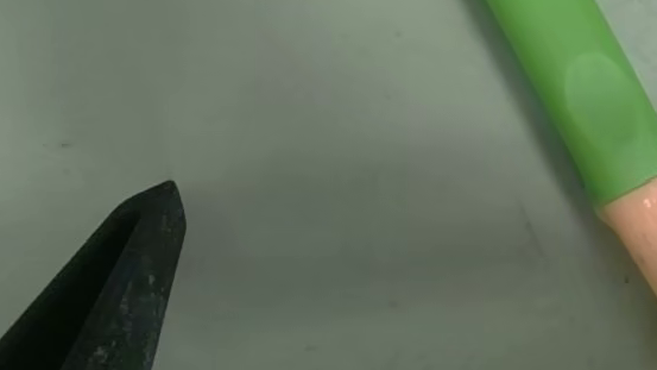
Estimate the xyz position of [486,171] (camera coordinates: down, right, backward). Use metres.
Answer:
(-0.002, 0.027, -0.129)

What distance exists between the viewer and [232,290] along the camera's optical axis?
5.30 inches

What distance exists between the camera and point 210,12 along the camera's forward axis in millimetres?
134

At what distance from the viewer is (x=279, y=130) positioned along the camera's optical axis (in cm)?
13.3

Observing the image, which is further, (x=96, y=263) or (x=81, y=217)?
(x=81, y=217)

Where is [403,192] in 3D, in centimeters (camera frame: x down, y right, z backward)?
(0.1, 1.3, -13.1)

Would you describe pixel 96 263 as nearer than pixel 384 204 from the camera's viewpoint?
Yes

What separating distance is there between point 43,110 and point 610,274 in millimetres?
101

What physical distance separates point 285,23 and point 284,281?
0.044 m

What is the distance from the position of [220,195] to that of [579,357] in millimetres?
68

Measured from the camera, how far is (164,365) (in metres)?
0.136

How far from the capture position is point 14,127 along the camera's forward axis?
0.453ft

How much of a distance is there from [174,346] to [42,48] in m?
0.056

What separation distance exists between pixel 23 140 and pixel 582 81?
0.094 meters

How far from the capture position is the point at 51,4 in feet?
0.448

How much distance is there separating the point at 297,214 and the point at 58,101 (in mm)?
45

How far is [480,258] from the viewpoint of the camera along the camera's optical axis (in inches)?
5.09

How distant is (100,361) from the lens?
0.090 m

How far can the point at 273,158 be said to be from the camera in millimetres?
133

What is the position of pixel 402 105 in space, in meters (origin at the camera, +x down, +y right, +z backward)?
(-0.013, 0.013, -0.130)
